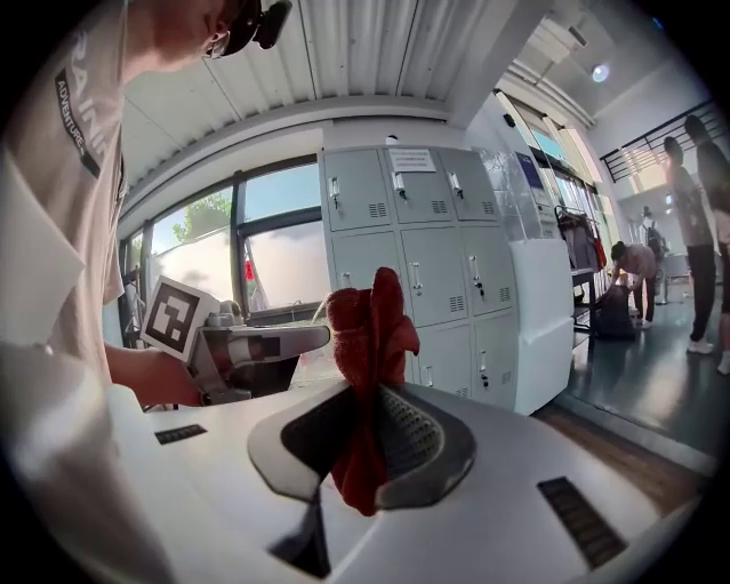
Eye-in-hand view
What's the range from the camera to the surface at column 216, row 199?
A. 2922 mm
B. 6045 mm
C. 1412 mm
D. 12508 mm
C. 1412 mm
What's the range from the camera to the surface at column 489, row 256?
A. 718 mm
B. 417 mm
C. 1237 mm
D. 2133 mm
A. 718 mm
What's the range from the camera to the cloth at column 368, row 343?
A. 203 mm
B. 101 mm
B. 101 mm
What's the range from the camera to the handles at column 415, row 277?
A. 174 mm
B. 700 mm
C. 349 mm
B. 700 mm
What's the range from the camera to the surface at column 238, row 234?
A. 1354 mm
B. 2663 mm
A. 1354 mm
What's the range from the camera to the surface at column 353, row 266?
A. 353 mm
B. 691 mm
B. 691 mm
